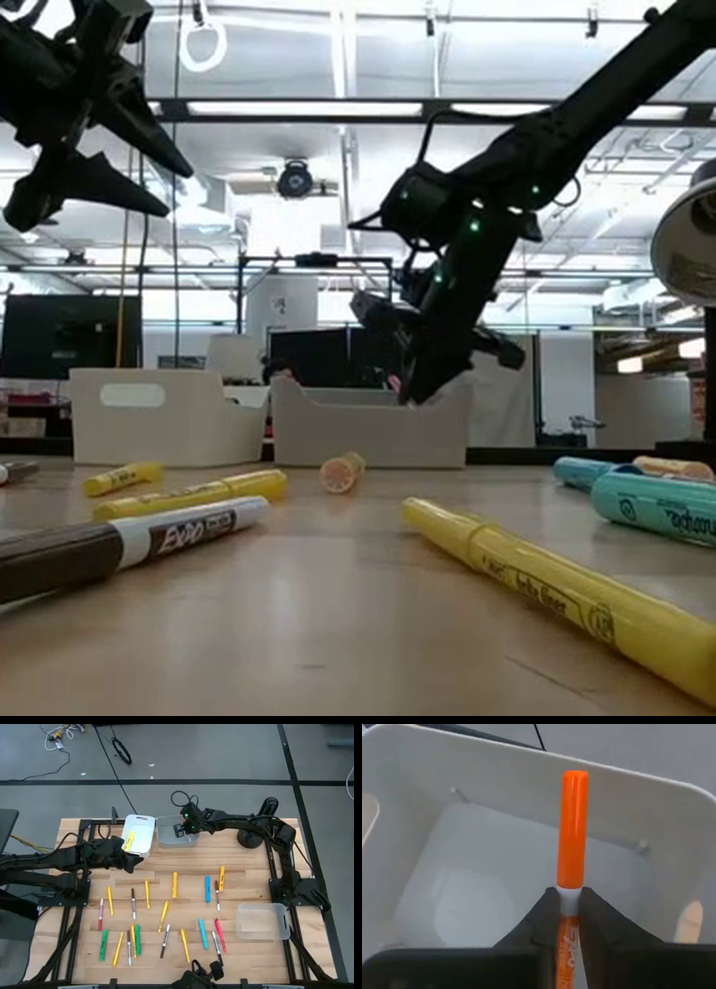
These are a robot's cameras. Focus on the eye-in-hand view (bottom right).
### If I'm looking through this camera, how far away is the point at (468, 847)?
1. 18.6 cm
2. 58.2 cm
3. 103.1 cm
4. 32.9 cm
1.

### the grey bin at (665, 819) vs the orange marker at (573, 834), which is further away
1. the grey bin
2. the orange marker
1.

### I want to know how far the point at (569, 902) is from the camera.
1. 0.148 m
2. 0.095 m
2.

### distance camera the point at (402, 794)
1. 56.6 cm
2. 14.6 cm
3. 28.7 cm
2.

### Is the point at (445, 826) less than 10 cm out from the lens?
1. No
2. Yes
1.

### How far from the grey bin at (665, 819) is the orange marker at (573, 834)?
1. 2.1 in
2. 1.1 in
1.

